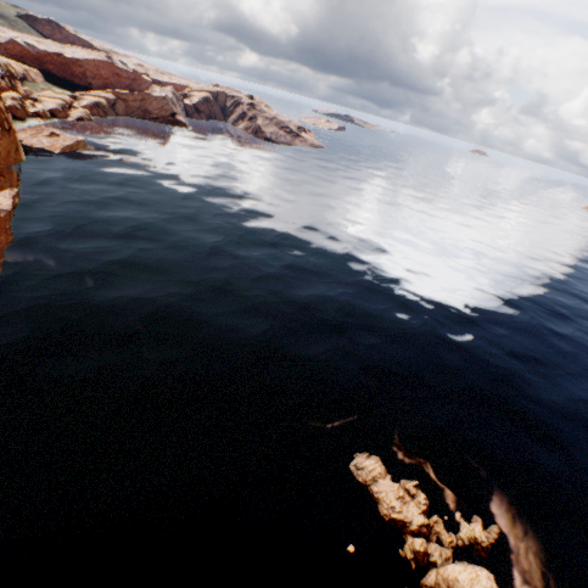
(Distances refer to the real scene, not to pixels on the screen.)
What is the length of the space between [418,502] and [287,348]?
53.4 feet

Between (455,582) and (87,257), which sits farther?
(87,257)

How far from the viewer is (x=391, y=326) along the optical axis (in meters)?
43.4

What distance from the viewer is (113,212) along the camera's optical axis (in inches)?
2075

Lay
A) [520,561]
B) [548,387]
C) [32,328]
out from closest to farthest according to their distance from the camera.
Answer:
[520,561] → [32,328] → [548,387]

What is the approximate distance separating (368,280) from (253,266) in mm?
15700

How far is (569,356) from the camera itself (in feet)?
155

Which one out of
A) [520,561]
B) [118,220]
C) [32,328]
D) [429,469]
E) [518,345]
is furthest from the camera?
[118,220]

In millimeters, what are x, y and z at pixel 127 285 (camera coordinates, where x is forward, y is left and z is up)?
(38416, 16387, 842)

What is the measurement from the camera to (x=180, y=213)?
2279 inches

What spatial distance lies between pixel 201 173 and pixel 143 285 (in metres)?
46.3

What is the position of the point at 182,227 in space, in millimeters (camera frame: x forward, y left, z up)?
(53807, 15377, 9210)

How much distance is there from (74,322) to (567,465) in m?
41.5

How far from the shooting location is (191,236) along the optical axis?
2037 inches

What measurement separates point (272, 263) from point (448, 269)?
1231 inches

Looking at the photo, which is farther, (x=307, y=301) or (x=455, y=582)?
(x=307, y=301)

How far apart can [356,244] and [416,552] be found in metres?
48.7

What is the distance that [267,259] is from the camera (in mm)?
50946

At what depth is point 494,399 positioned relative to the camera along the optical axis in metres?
36.1

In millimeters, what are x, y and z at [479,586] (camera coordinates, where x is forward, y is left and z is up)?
(18498, -8928, -14081)

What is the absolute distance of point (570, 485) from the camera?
95.0ft

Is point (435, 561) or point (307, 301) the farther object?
point (307, 301)

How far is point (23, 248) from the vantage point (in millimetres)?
39818
